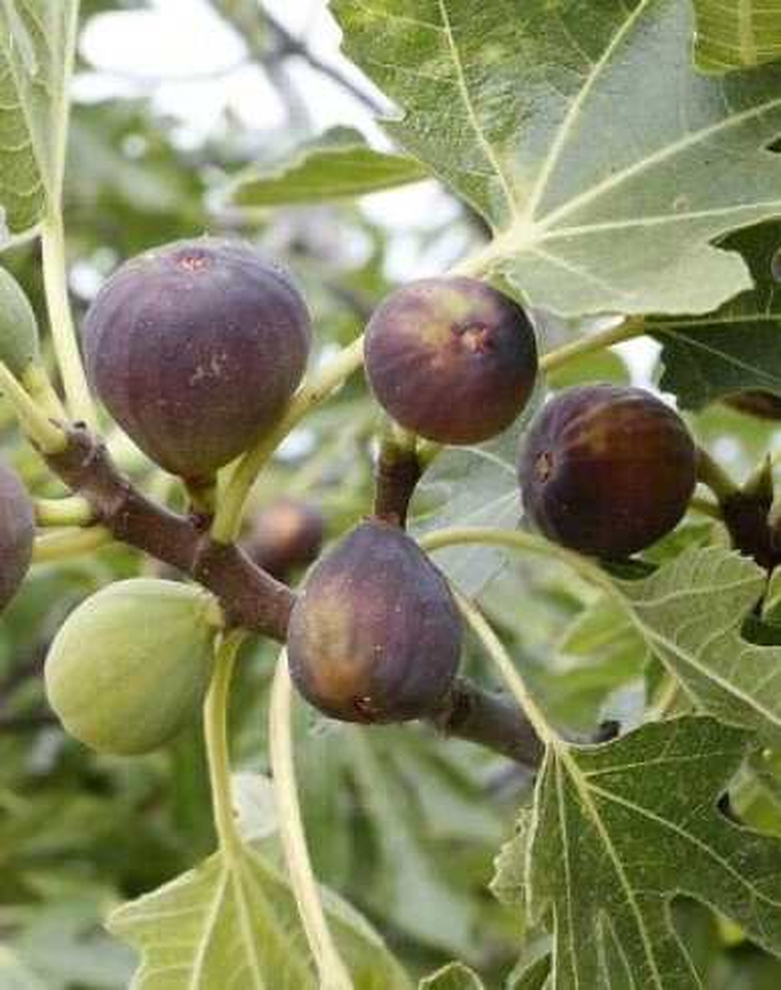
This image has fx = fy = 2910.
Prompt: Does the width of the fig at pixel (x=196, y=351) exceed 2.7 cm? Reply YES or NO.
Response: YES

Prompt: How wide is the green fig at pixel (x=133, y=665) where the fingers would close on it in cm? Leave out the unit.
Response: 3.7

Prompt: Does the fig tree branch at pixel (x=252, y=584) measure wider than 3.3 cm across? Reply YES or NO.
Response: NO

